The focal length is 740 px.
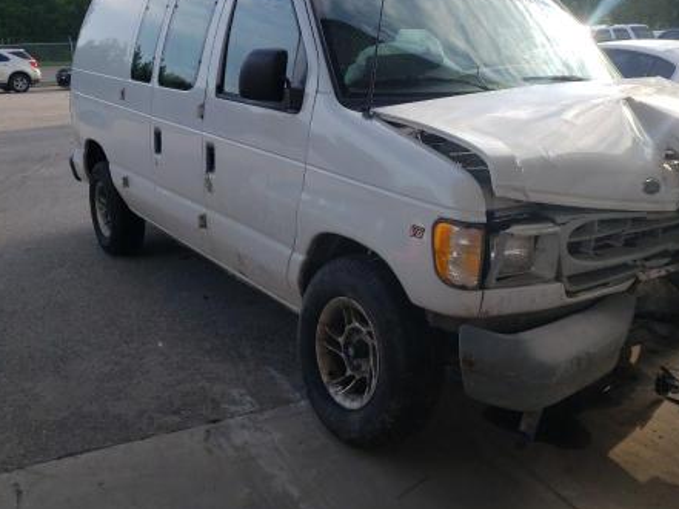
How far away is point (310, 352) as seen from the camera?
345 cm

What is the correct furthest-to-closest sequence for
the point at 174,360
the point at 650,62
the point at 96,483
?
the point at 650,62 → the point at 174,360 → the point at 96,483

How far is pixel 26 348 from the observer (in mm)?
4517

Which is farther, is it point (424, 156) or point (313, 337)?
point (313, 337)

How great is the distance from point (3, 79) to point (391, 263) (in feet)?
93.7

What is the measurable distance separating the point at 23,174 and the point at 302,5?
7810 millimetres

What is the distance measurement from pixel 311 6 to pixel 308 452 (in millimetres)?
2070

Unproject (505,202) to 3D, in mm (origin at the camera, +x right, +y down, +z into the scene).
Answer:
(605, -190, 2642)

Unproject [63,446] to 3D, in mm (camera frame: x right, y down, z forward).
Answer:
(-1242, 866, 3456)

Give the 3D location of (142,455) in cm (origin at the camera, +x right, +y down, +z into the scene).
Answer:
(-87, 89, 337)

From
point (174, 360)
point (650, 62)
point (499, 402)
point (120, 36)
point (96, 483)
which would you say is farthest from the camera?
point (650, 62)

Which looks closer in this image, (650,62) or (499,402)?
(499,402)

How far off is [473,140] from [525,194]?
27 centimetres

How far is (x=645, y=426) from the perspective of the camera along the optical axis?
11.4ft

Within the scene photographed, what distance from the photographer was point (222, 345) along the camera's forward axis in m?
4.49

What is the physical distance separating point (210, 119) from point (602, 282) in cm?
235

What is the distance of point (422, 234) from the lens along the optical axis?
8.90ft

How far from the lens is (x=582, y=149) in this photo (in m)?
2.70

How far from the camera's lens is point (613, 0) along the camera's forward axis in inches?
2112

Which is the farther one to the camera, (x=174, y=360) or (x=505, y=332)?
(x=174, y=360)

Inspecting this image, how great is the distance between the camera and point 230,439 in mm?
3489

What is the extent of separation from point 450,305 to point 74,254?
4.57 m

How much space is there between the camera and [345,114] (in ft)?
10.3
